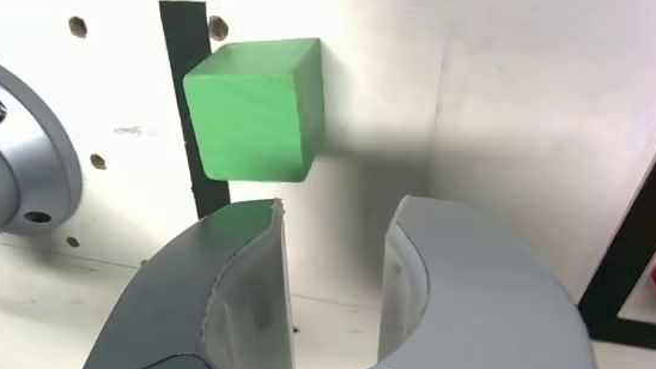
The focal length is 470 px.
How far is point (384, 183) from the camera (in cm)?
20.7
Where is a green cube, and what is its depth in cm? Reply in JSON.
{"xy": [255, 94], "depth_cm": 15.4}
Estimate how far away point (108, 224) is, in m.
0.270
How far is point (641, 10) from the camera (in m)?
0.145
